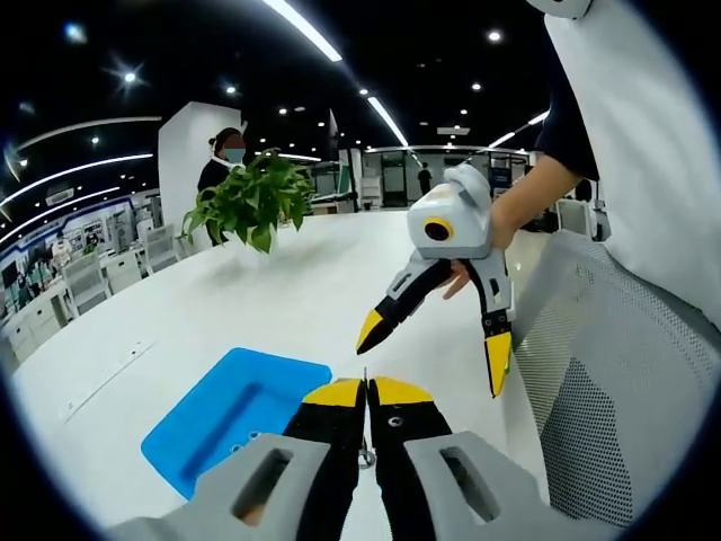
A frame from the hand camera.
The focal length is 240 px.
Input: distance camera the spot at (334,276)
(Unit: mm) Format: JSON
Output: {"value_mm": 561}
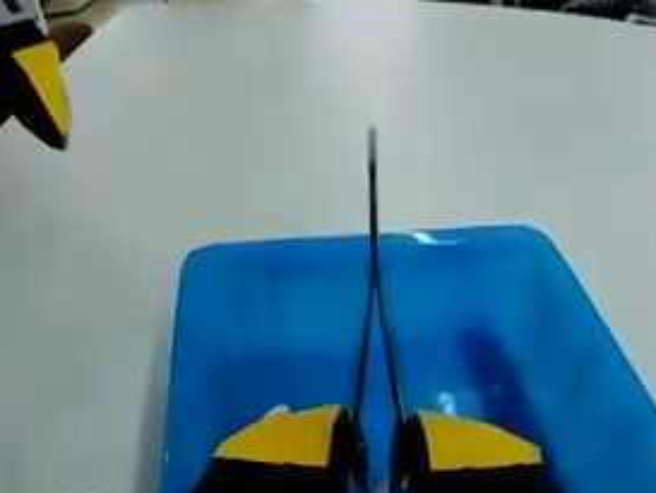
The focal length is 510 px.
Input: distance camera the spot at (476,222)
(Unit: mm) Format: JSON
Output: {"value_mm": 256}
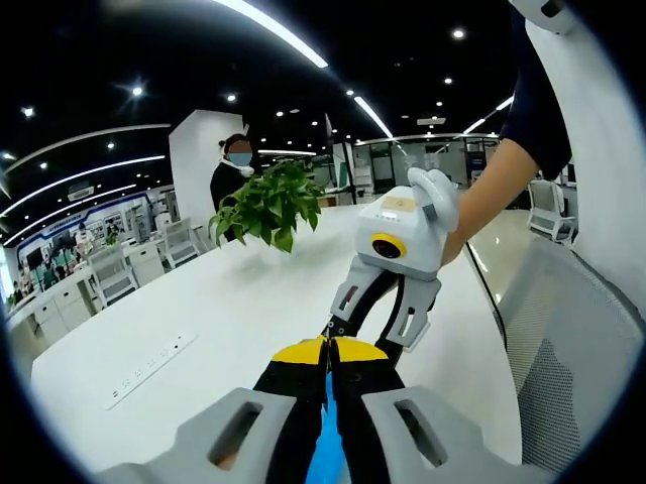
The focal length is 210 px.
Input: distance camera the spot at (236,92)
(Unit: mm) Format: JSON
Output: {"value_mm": 2619}
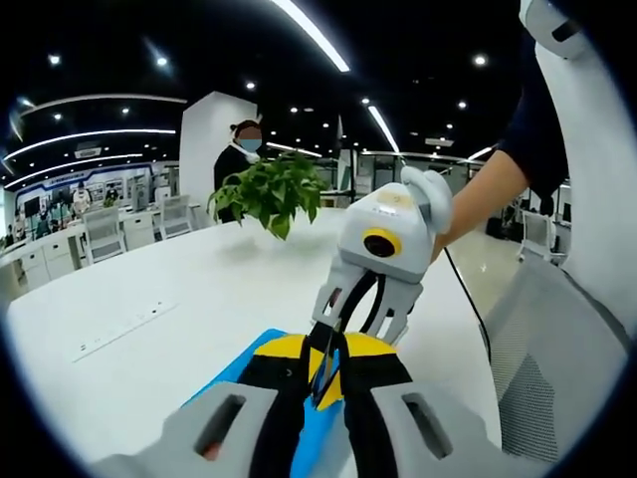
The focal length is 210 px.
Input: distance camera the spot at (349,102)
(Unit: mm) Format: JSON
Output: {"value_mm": 3568}
